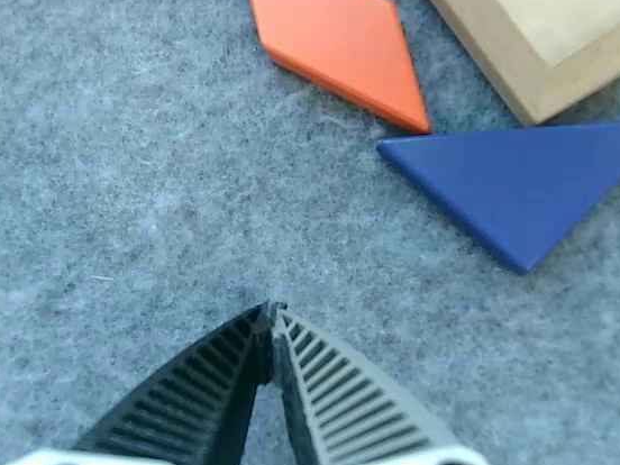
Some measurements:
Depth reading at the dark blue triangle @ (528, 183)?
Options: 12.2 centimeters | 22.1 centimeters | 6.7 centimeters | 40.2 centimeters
12.2 centimeters
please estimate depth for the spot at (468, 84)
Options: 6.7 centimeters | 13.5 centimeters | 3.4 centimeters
13.5 centimeters
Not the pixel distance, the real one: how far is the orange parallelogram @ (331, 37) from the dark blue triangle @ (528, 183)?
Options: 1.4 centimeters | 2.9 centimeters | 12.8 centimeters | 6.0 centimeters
6.0 centimeters
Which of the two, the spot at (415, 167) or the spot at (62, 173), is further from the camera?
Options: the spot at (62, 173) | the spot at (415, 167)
the spot at (62, 173)
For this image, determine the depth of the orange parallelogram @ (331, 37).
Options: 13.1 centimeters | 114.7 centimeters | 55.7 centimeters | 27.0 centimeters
13.1 centimeters
